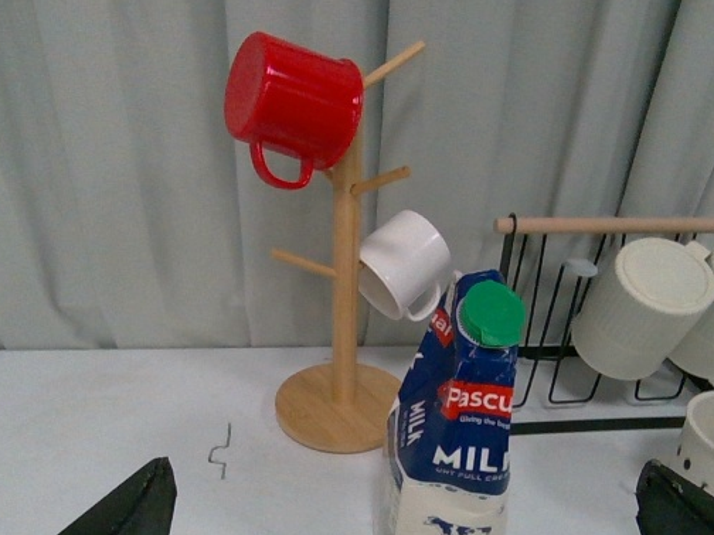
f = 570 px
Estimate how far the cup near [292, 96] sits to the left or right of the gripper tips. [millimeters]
39mm left.
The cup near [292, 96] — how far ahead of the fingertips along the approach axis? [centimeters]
Something like 29.1cm.
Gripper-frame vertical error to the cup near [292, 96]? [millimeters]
Move 29mm up.
